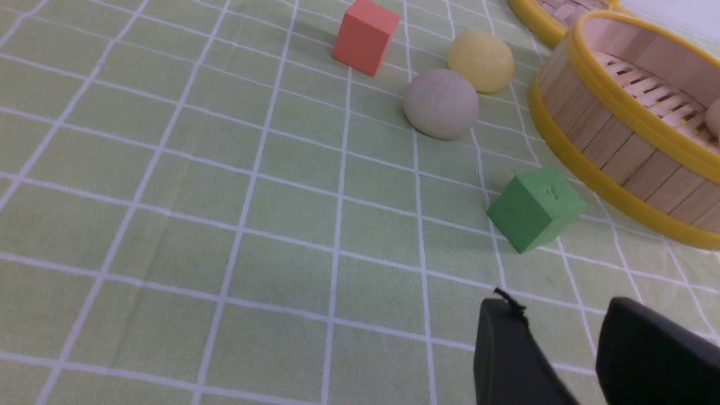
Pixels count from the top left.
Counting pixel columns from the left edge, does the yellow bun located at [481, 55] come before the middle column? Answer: No
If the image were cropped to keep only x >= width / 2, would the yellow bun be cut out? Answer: No
